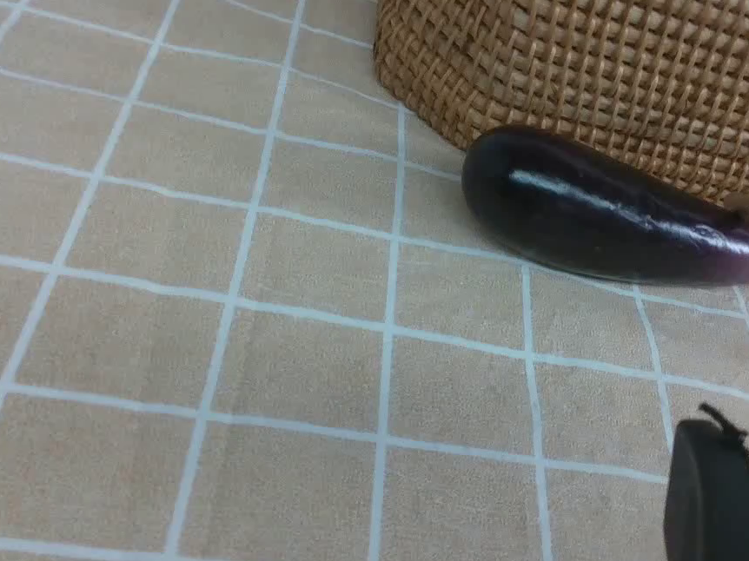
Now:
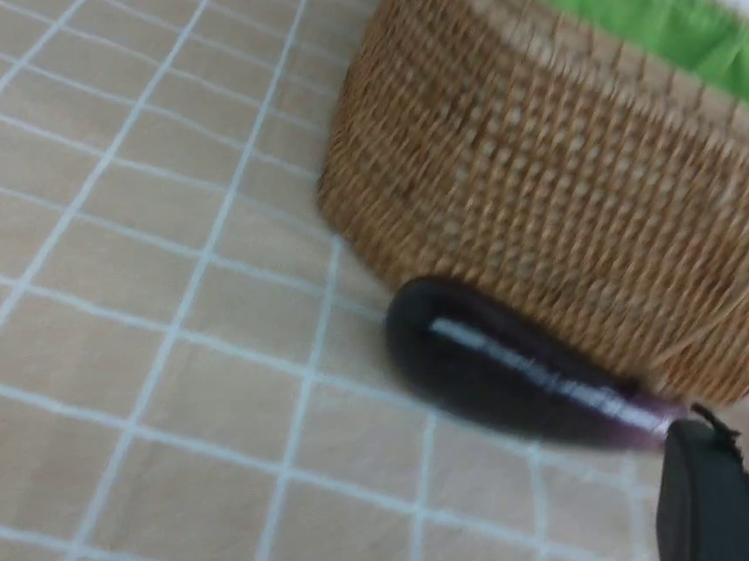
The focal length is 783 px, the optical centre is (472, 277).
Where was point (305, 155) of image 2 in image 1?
[353, 24]
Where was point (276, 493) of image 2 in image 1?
[385, 350]
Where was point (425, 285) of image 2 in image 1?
[497, 137]
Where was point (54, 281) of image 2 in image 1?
[127, 170]
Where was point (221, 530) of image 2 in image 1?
[336, 389]
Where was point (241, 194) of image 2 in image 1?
[296, 69]
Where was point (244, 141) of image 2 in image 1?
[291, 15]
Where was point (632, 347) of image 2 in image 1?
[729, 182]
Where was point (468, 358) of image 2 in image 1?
[557, 200]
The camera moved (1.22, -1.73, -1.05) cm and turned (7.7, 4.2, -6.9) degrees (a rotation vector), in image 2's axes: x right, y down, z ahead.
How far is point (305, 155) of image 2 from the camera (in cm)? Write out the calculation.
Match in image 1: (353, 24)
Lens distortion: small
With the camera's turn undone = (353, 24) rotated by (-7.7, -4.2, 6.9) degrees = (323, 118)
Shift in y = 118 − 155 = -37 px
Pixels from centre = 118 − 277 = -159 px
Depth = (focal length × move down − pixels from centre × move ahead) ÷ shift = (783 × (-1.73) − (-159) × (-1.05)) ÷ (-37) = (-1354.59 − 166.95) ÷ (-37) = -1521.54 ÷ (-37) = 41.1 cm
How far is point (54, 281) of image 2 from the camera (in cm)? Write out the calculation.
Match in image 1: (127, 170)
Lens distortion: small
With the camera's turn undone = (127, 170) rotated by (-7.7, -4.2, 6.9) degrees = (71, 229)
Shift in y = 229 − 281 = -52 px
Pixels from centre = 229 − 277 = -48 px
Depth = (focal length × move down − pixels from centre × move ahead) ÷ shift = (783 × (-1.73) − (-48) × (-1.05)) ÷ (-52) = (-1354.59 − 50.4) ÷ (-52) = -1404.99 ÷ (-52) = 27.0 cm
